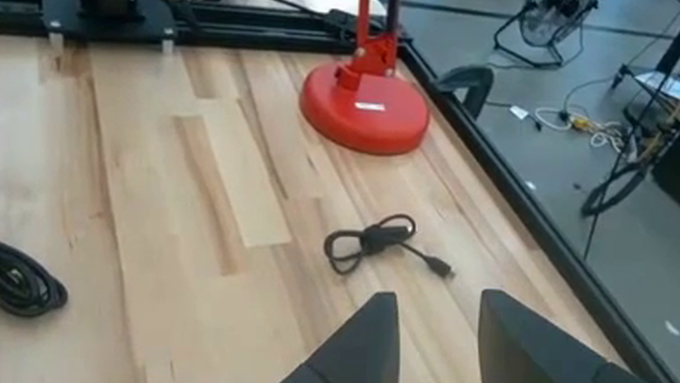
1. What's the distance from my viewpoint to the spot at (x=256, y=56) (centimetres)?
69.2 centimetres
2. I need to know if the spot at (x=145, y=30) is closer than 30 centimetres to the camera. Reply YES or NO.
NO
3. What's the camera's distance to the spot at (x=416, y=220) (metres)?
0.541 metres
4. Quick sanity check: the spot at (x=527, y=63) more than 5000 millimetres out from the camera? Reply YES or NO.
NO
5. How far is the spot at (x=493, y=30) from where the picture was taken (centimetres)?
330.4 centimetres
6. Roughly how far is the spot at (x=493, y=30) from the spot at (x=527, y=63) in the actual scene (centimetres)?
35.3 centimetres
